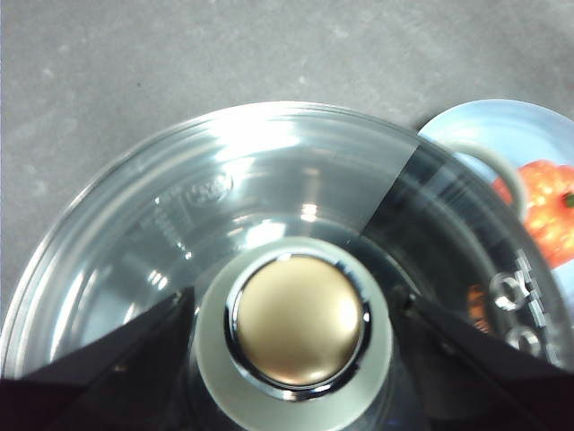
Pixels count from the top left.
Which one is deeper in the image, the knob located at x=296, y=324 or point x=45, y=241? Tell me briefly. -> It's point x=45, y=241.
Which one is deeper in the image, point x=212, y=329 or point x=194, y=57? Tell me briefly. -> It's point x=194, y=57.
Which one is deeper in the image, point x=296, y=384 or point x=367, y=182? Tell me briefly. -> It's point x=367, y=182.
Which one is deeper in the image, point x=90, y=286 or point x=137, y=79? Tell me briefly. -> It's point x=137, y=79.
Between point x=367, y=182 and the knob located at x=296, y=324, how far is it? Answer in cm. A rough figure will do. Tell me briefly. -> Somewhere around 13 centimeters.
